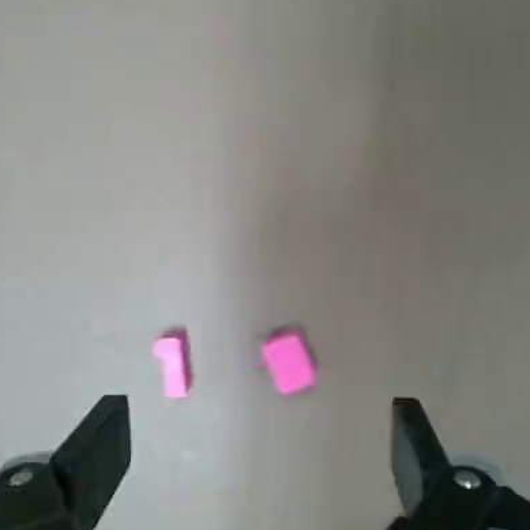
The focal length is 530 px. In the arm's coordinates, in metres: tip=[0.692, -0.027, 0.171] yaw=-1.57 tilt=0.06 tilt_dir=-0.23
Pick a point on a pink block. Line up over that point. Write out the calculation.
Pink block: pixel (284, 352)
Going straight down, the gripper lands at: (278, 305)
Error right in the image ~ 0.004 m
Error up in the image ~ -0.026 m
Image right, in the arm's axes = (cos(yaw), sin(yaw)) = (cos(-1.57), sin(-1.57)) = (0.001, -1.000)
Image up, in the arm's axes = (-sin(yaw), cos(yaw)) = (1.000, 0.001)
Move = error right * image right + error up * image up = 0.004 * (0.001, -1.000) + (-0.026) * (1.000, 0.001) = (-0.026, -0.004) m
Goal = tip + move = (0.692, -0.027) + (-0.026, -0.004) = (0.666, -0.031) m
Length of the move = sqrt((-0.026)**2 + (-0.004)**2) = 0.026 m
Already lined up (within 0.02 m)? 0.026 >= 0.02, so no
